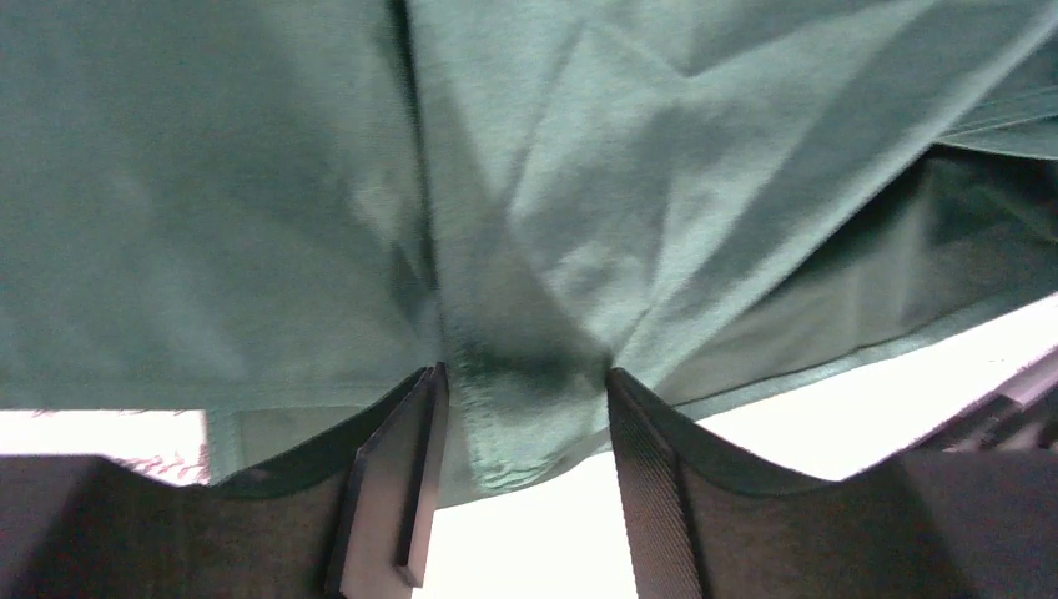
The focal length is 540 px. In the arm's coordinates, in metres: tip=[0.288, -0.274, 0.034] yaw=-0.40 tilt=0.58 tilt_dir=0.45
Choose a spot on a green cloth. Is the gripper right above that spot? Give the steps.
Green cloth: at (542, 192)
Going straight down, the gripper lands at: (523, 372)
Gap right in the image ≈ 0.004 m
Gap up in the image ≈ 0.050 m
Image right, in the arm's axes = (cos(yaw), sin(yaw)) = (cos(-0.40), sin(-0.40)) = (0.921, -0.389)
Image up, in the arm's axes = (-sin(yaw), cos(yaw)) = (0.389, 0.921)
Move = gap right × image right + gap up × image up = 0.004 × (0.921, -0.389) + 0.050 × (0.389, 0.921) = (0.023, 0.044) m
Target = tip + move = (0.288, -0.274) + (0.023, 0.044) = (0.311, -0.230) m
Length of the move = √(0.023² + 0.044²) = 0.050 m
Lined up (within 0.02 m)? 0.050 ≥ 0.02, so no
